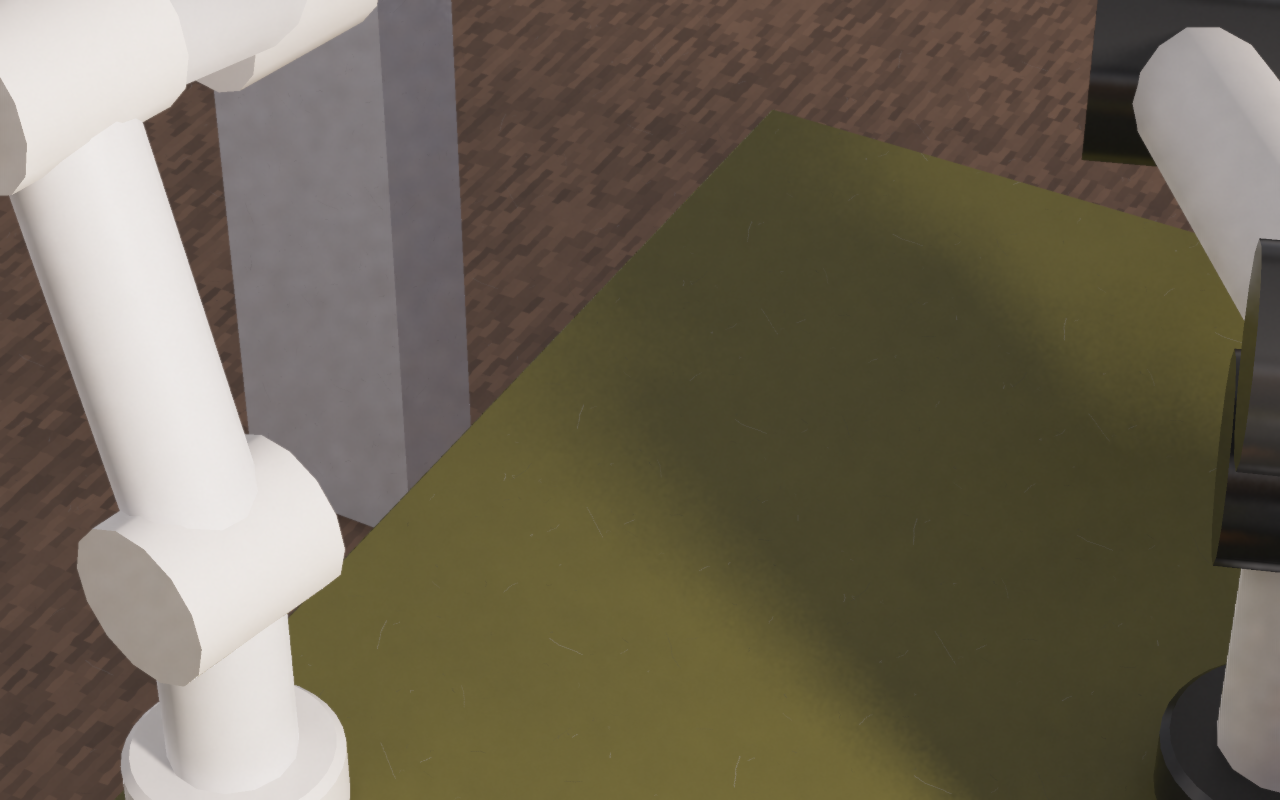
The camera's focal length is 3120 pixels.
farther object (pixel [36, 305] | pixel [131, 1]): Pixel [36, 305].
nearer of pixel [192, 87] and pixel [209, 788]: Pixel [209, 788].
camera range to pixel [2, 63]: 3.7 ft.
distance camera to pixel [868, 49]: 10.8 ft.
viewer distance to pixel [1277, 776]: 4.4 ft.
